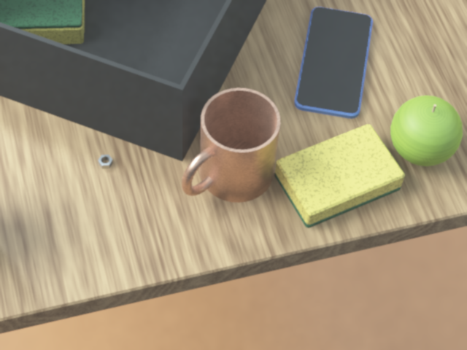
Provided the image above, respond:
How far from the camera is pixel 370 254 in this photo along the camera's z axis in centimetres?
211.4

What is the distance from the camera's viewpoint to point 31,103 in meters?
1.105

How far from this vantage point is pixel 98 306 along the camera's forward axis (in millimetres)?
1008

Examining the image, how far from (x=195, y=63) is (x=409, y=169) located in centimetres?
25.6

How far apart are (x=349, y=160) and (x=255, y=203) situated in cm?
10.4

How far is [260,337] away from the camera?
2.006 m

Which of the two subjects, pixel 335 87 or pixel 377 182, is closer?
pixel 377 182

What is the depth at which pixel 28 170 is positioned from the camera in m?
1.068

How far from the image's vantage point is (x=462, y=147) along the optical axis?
43.51 inches

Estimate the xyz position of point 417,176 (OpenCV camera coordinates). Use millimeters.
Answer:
(189, 2, 1083)

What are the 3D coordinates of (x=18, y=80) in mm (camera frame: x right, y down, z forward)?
(-220, -97, 1078)

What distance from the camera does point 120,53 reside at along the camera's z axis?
3.778 ft

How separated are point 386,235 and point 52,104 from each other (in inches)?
14.48

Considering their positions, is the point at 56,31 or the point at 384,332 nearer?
the point at 56,31

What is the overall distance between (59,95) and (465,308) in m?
1.218

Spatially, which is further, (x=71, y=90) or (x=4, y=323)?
(x=71, y=90)

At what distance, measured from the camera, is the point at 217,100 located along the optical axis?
40.27 inches
